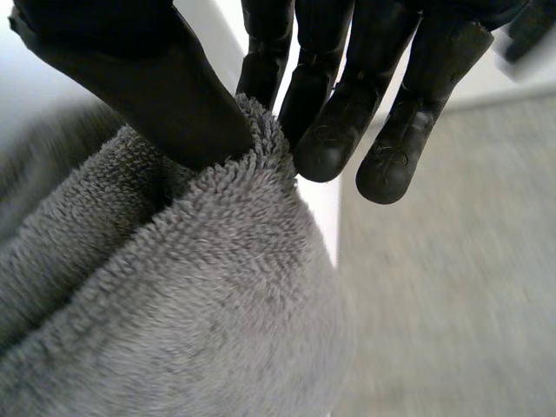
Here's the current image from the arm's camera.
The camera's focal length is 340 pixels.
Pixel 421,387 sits 54.2 centimetres from the camera.
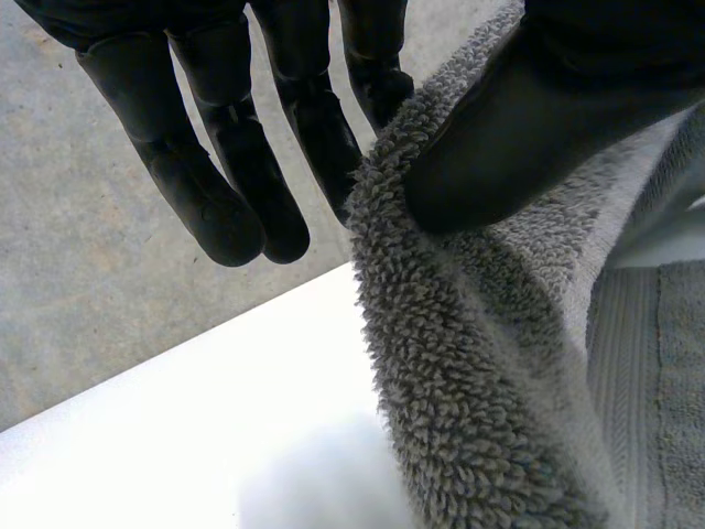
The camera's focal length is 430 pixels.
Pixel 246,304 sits 63.4 centimetres from the camera.
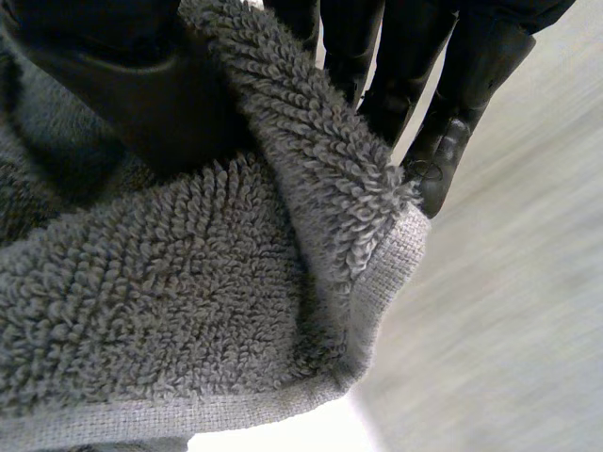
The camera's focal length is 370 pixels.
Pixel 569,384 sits 49.5 centimetres from the camera.
